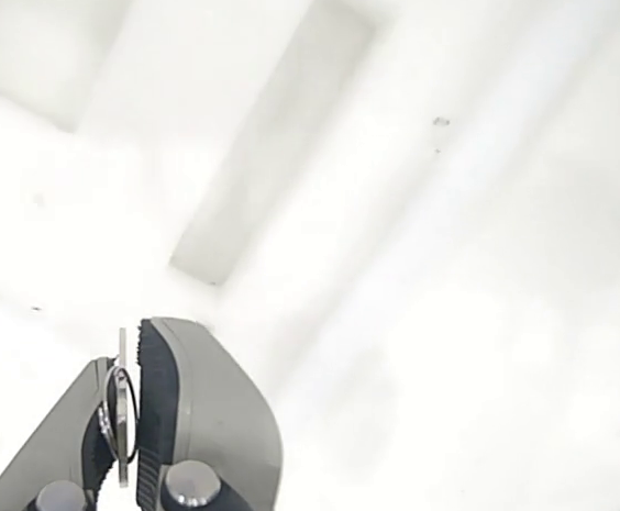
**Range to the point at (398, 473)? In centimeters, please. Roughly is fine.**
About 25 cm.

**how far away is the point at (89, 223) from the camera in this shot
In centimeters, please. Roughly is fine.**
About 17 cm.

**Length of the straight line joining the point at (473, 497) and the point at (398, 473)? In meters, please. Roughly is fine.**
About 0.04 m.

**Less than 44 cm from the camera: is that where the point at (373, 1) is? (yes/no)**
Yes.

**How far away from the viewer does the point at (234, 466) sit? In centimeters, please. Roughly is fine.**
About 9 cm.

